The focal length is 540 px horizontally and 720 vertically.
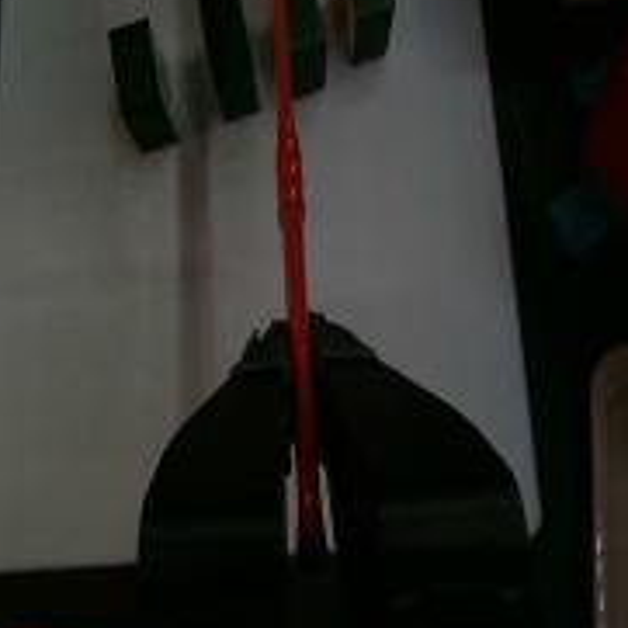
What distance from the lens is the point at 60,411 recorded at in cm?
27.9

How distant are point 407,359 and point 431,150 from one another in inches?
3.10

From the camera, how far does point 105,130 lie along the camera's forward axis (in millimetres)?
290

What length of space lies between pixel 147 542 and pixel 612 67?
28.3cm

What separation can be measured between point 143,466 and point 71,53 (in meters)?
0.179

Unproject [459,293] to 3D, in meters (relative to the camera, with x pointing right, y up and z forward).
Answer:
(0.070, 0.008, 0.266)

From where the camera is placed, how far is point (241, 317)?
0.274m

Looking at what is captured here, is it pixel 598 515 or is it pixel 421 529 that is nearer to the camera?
pixel 421 529

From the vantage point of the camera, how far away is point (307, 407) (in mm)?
113

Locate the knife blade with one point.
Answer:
(286, 81)

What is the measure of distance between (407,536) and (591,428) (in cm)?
21.3

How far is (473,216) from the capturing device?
0.880 ft

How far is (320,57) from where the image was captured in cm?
25.4

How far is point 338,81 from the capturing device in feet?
0.919

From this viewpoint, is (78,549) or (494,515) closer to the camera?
(494,515)

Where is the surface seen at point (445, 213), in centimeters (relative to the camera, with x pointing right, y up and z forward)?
(6.4, 3.7, 27.0)

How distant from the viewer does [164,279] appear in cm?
28.0
